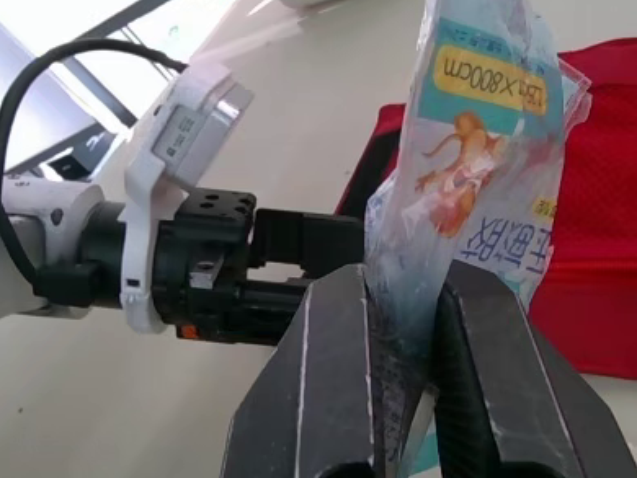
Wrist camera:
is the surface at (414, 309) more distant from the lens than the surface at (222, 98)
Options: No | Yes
No
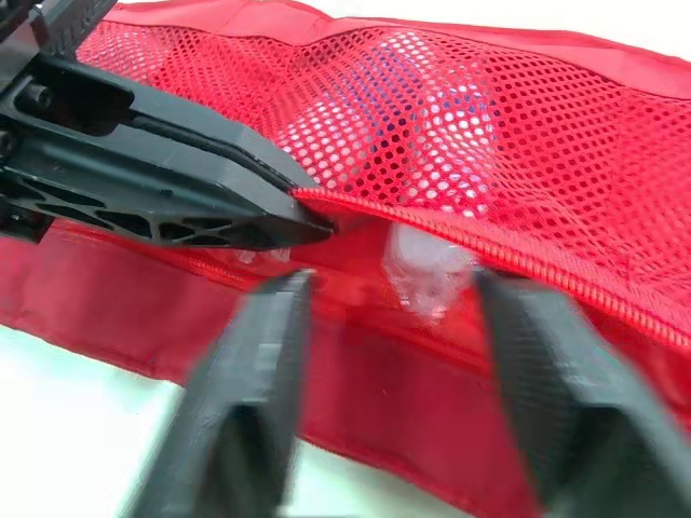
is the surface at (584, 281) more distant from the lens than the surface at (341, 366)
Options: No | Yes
No
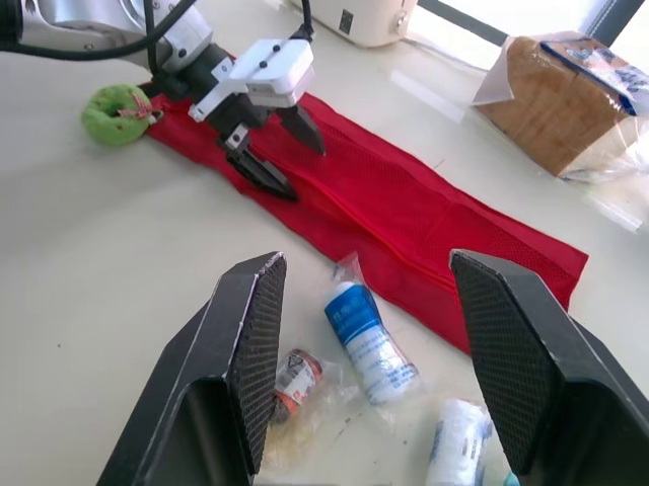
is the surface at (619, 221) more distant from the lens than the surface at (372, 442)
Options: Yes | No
Yes
